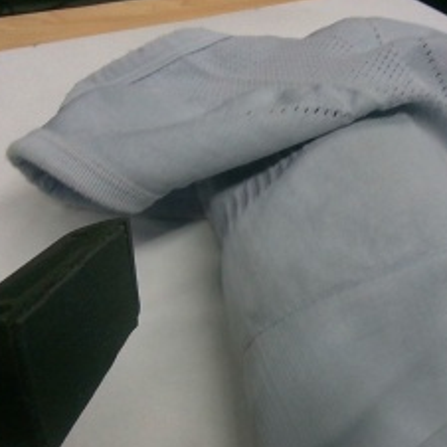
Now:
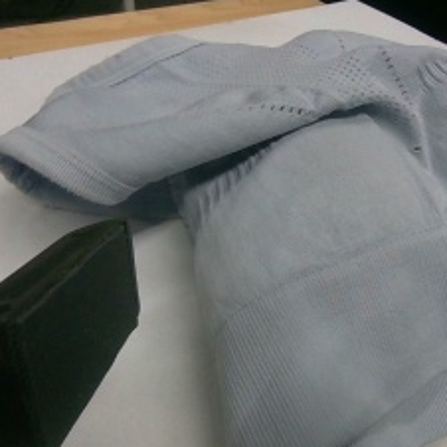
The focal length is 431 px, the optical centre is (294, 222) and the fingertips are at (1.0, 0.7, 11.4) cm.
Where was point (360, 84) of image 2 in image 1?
[399, 81]
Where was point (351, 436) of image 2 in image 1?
out of view
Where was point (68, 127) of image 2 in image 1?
[90, 131]
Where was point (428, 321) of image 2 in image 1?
out of view
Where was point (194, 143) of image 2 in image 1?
[222, 149]
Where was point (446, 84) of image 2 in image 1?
out of view
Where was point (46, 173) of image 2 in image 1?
[69, 182]
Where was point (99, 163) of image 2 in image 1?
[124, 172]
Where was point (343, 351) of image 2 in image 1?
[378, 373]
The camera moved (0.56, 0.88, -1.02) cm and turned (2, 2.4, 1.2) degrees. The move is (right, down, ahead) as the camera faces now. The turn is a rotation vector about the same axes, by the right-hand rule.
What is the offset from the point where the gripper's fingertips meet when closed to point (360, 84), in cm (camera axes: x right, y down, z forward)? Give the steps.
Same point in image 1: (399, 81)
Lens distortion: small
Corrected for the turn = (399, 81) rotated by (-2, -2.4, -1.2) degrees = (376, 97)
Disparity in x = 376 - 360 = 16 px
Pixels from centre = 376 - 294 = 82 px
Depth = (focal length * move right - pixels from centre * move ahead) / disparity = (431 * 0.56 - 82 * (-1.02)) / 16 = (241.36 - (-83.64)) / 16 = 325 / 16 = 20.3 cm
Right of the camera = (x - centre x) * depth / focal length = (360 - 294) * 20.3 / 431 = 3.1 cm
Down from the camera = (y - centre y) * depth / focal length = (84 - 222) * 20.3 / 431 = -6.5 cm
From the fingertips = (right, down, depth) - fingertips = (3.1, -6.5, 20.3) - (1.0, 0.7, 11.4) = (2.1, -7.2, 8.9) cm
Would closing now pinch that exact spot? no
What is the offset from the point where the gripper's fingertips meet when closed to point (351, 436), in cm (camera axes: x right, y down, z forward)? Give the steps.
Same point in image 1: out of view, so can't triangulate
Depth ≈ 13.9 cm
Right of the camera = (x - centre x) * depth / focal length = (351 - 294) * 13.9 / 431 = 1.8 cm
Down from the camera = (y - centre y) * depth / focal length = (436 - 222) * 13.9 / 431 = 6.9 cm
From the fingertips = (right, down, depth) - fingertips = (1.8, 6.9, 13.9) - (1.0, 0.7, 11.4) = (0.8, 6.2, 2.5) cm
Would closing now pinch that exact spot? no
